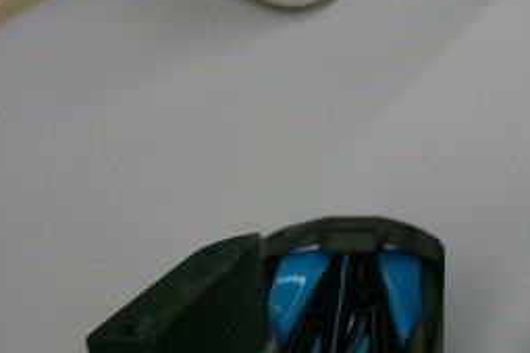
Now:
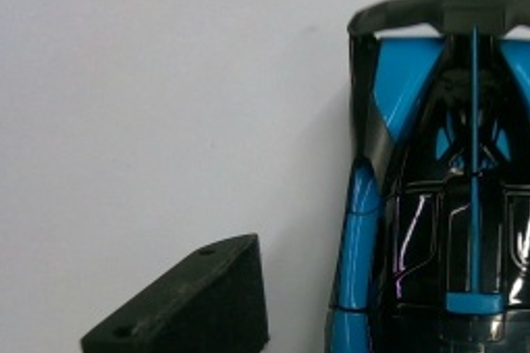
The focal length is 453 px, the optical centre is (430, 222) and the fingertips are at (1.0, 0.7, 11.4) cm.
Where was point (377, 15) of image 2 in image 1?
[276, 241]
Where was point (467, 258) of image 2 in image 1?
out of view
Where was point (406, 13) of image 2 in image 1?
[299, 237]
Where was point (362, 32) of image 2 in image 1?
[264, 254]
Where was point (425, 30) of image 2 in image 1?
[316, 247]
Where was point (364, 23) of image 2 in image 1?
[266, 248]
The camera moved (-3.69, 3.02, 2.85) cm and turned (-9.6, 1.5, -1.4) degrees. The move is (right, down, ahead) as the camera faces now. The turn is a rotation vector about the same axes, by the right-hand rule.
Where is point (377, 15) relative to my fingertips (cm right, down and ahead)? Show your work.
Same point in image 1: (276, 241)
Lens distortion: small
With the camera's turn undone = (276, 241) rotated by (9.6, -1.5, 1.4) degrees = (262, 161)
Shift in y = 161 - 15 = 146 px
Pixels from centre = 161 - 222 = -61 px
Depth = (focal length * move down - pixels from centre * move ahead) / shift = (453 * 3.02 - (-61) * 2.85) / 146 = (1368.06 - (-173.85)) / 146 = 1541.91 / 146 = 10.6 cm
Right of the camera = (x - centre x) * depth / focal length = (377 - 430) * 10.6 / 453 = -1.2 cm
Down from the camera = (y - centre y) * depth / focal length = (15 - 222) * 10.6 / 453 = -4.8 cm
From the fingertips = (right, down, depth) - fingertips = (-1.2, -4.8, 10.6) - (1.0, 0.7, 11.4) = (-2.2, -5.5, -0.8) cm
If I closed now, would that point be between the fingertips? no
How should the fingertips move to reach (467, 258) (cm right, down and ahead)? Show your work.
Same point in image 1: out of view, so can't triangulate
Depth by eye ≈ 8.7 cm
Right of the camera = (x - centre x) * depth / focal length = (467 - 430) * 8.7 / 453 = 0.7 cm
Down from the camera = (y - centre y) * depth / focal length = (258 - 222) * 8.7 / 453 = 0.7 cm
From the fingertips = (right, down, depth) - fingertips = (0.7, 0.7, 8.7) - (1.0, 0.7, 11.4) = (-0.3, 0.0, -2.7) cm
If I closed now, would that point be between the fingertips? yes
